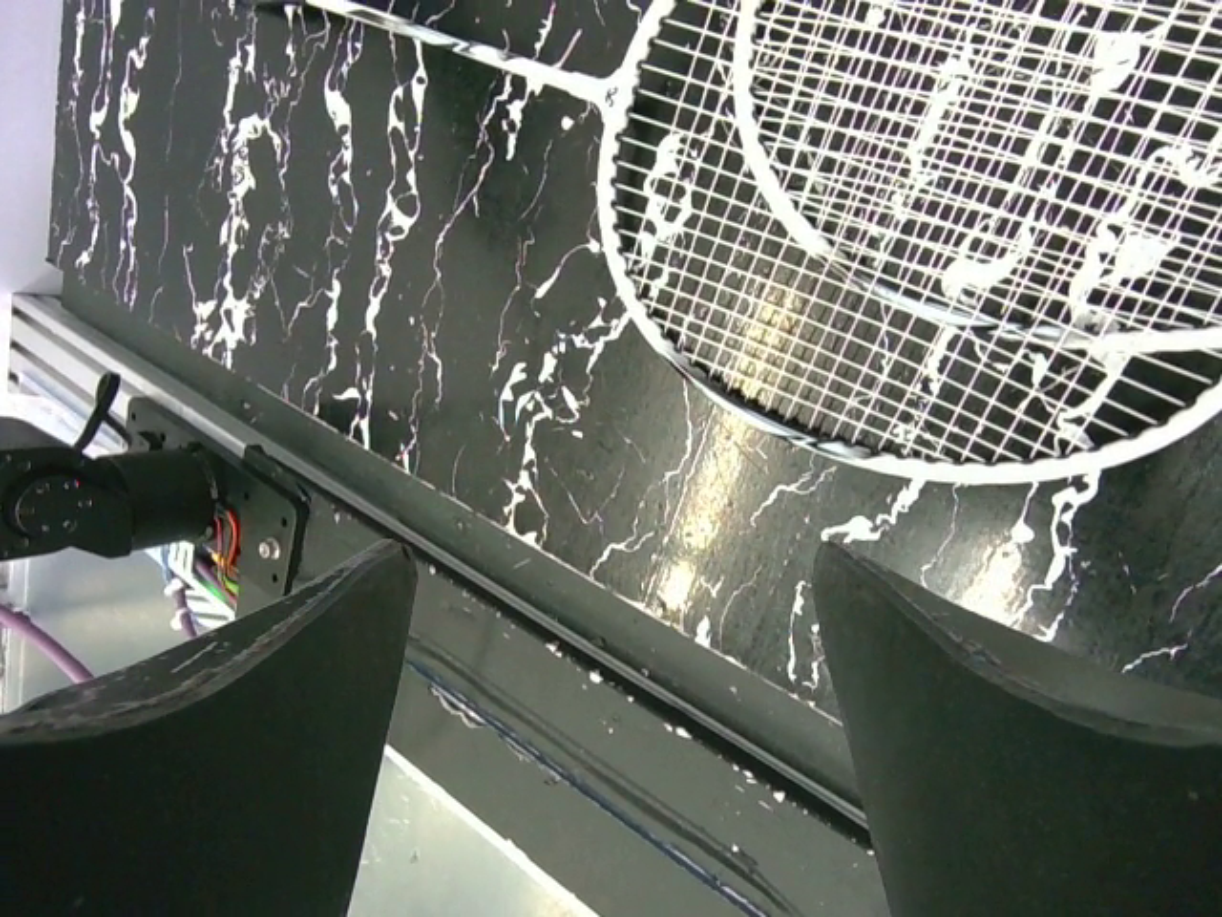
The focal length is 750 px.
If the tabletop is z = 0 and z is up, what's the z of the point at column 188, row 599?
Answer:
0.0 centimeters
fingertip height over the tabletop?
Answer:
17.0 centimeters
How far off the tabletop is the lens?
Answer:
29.5 centimeters
